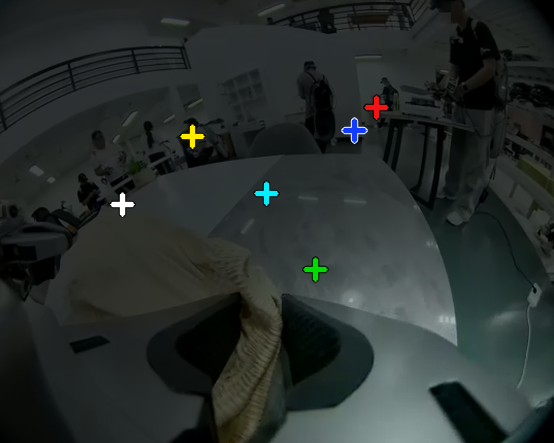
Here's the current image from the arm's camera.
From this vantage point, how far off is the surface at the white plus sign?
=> Approximately 50.2 centimetres.
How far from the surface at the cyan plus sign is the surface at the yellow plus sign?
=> Approximately 322.3 centimetres.
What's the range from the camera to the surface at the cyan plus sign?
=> Approximately 25.9 centimetres.
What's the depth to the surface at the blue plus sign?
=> Approximately 284.2 centimetres.
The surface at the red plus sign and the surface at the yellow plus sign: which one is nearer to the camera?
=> The surface at the yellow plus sign.
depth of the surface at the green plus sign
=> Approximately 13.4 centimetres.
